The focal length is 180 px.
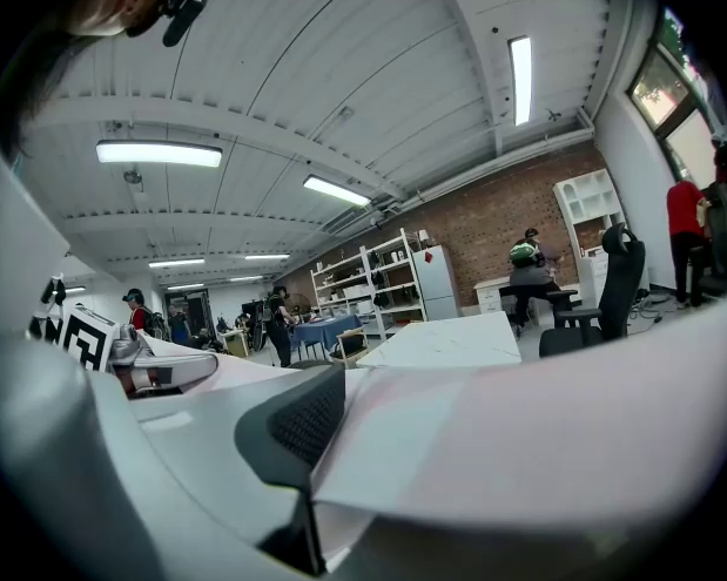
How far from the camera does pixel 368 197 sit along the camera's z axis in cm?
257.7

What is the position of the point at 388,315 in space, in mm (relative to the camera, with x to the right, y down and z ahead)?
(562, 564, 4003)

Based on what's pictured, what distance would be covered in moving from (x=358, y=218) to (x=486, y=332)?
3284 mm

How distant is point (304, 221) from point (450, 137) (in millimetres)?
3130

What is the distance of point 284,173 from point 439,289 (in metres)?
2.871

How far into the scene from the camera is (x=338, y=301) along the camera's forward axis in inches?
168.32

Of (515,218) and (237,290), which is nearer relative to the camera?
(515,218)

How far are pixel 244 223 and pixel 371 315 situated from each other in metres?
3.096

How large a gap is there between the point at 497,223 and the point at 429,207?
4.285 feet

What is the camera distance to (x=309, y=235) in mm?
4170

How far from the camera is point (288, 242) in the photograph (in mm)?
4508

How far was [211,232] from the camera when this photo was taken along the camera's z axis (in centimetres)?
279.4

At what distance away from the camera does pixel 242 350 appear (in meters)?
4.170

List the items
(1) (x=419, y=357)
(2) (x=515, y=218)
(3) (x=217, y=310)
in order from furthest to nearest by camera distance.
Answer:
1. (3) (x=217, y=310)
2. (2) (x=515, y=218)
3. (1) (x=419, y=357)

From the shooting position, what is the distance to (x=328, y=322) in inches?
89.27

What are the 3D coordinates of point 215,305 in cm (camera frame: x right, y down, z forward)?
(-483.6, 54.7, 481.5)

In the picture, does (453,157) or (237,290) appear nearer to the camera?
(453,157)

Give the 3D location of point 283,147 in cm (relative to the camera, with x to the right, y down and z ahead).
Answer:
(-80.9, -144.2, 139.1)

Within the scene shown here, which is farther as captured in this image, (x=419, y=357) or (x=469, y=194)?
(x=469, y=194)

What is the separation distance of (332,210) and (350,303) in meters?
2.063

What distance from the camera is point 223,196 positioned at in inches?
78.54

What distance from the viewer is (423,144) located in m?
1.977

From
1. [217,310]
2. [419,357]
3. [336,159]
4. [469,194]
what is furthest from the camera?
[217,310]
